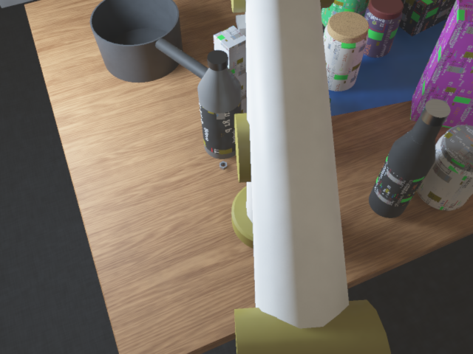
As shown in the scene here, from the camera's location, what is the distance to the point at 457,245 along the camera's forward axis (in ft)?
5.16

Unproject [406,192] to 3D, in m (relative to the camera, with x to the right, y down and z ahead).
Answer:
(0.250, 0.023, 0.664)

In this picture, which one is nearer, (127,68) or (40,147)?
(127,68)

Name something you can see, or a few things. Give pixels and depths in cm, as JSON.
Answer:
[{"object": "jar", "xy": [382, 26], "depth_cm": 86.2}]

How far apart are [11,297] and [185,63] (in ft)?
3.73

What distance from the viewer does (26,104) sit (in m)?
1.96

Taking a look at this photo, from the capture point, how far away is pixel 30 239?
160.4 cm

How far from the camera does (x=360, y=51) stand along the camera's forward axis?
0.80m

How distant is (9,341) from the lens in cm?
141.2

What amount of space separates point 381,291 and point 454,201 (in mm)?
863

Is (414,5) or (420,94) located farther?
(414,5)

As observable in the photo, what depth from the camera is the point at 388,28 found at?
34.06 inches

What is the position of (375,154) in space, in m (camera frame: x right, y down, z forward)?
(0.247, -0.040, 0.800)

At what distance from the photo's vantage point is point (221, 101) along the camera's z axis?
676 millimetres

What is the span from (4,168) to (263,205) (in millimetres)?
1721

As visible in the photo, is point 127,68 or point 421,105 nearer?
point 421,105

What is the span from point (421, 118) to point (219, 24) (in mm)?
573

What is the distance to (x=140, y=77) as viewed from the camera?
0.89m
